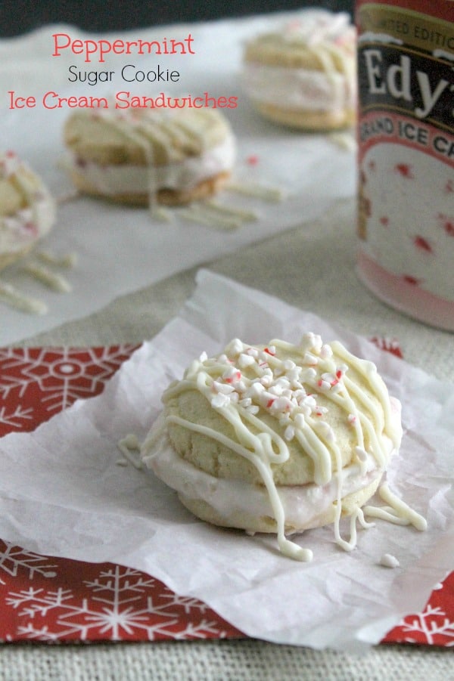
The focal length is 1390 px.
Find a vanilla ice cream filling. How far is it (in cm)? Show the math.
Location: (258, 496)
Edge pixels: (142, 459), (378, 478)
Apparent size = √((378 − 142)² + (478 − 459)²) = 237 px
Real size ≈ 6.9 cm
Distance from the camera = focal length × real size / apparent size = 1390 × 6.9 / 237 = 40.5 cm
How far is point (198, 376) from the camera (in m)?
0.428
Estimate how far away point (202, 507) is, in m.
0.411
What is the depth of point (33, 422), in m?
0.470
